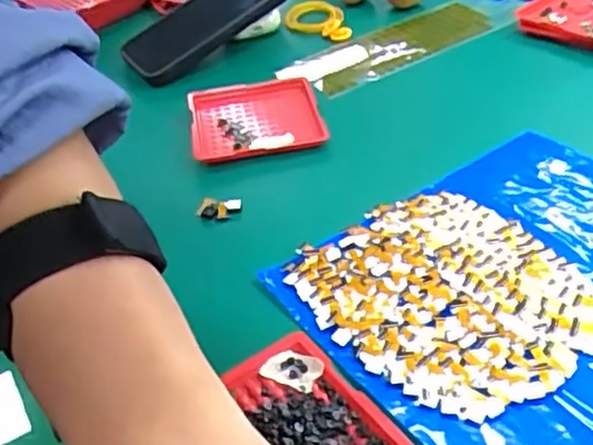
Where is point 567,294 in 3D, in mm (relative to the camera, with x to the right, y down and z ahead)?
(145, 38, 380)

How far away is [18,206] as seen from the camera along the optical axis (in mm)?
235

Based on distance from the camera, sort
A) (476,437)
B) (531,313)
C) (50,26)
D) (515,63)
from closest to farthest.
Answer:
(50,26), (476,437), (531,313), (515,63)

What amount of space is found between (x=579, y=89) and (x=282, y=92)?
234 mm

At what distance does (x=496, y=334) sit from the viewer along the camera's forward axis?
36.5cm

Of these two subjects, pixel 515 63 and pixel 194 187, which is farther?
pixel 515 63

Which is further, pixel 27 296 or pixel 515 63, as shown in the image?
pixel 515 63

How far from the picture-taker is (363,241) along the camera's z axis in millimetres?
431

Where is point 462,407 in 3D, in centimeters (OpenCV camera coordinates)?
(7.8, 8.7, 33.6)

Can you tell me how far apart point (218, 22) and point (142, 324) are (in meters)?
0.49

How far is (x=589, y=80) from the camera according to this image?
565 mm

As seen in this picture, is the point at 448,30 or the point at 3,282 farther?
the point at 448,30

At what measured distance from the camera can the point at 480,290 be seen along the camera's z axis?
0.39 metres

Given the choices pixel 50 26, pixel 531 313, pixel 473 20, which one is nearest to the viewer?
pixel 50 26

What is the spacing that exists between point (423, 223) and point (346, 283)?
67mm

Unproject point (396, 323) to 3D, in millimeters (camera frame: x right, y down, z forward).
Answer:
(53, 54, 378)

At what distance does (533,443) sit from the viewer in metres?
0.32

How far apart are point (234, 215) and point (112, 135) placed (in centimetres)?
16.4

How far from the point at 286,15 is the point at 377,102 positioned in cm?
17.8

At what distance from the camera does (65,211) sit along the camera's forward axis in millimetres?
238

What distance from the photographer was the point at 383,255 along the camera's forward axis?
0.42m

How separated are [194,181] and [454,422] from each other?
24.8cm

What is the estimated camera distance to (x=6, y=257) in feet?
0.78
